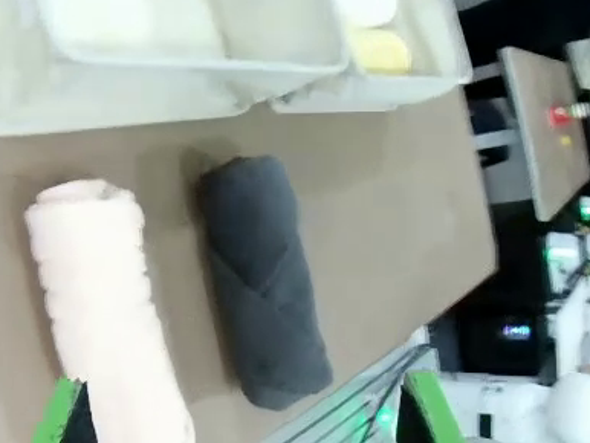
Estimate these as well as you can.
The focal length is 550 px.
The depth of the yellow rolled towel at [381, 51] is 64.0 cm.
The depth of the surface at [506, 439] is 81.2 cm.
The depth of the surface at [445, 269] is 82.1 cm.
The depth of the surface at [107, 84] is 31.4 cm.
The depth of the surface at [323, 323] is 57.8 cm.
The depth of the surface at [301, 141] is 58.6 cm.
